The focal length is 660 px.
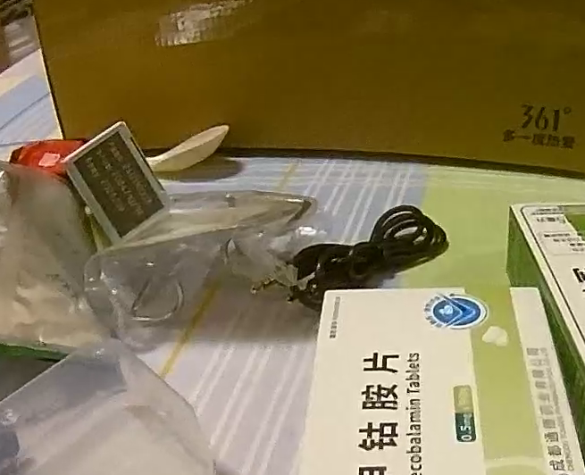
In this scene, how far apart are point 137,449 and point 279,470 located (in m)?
0.048

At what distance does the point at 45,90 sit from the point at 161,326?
427mm

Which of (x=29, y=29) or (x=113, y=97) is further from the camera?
(x=29, y=29)

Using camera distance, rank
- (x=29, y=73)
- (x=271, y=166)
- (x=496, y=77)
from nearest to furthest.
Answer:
(x=496, y=77) → (x=271, y=166) → (x=29, y=73)

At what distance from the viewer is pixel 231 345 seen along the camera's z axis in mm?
245

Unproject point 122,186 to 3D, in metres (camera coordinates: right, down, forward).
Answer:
(-0.062, -0.021, 0.241)

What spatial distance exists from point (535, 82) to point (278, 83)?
13.6cm

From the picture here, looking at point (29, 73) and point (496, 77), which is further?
point (29, 73)

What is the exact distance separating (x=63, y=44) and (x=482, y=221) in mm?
280

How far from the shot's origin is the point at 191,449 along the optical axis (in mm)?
199

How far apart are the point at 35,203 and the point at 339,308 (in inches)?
5.80

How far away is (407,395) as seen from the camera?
15.6cm

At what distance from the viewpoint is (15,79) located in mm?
667

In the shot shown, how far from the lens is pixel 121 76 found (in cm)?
39.8

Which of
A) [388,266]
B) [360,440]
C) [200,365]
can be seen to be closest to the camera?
[360,440]

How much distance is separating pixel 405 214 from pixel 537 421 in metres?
0.153

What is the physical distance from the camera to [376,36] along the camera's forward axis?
0.332m

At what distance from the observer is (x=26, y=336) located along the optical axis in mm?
221

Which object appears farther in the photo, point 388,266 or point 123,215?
point 388,266

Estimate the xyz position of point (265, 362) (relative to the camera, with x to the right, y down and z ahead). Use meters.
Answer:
(-0.010, 0.043, 0.234)

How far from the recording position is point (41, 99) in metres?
0.580

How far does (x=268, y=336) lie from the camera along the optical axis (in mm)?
246

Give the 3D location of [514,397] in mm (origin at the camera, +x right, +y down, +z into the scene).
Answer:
(53, 38, 151)
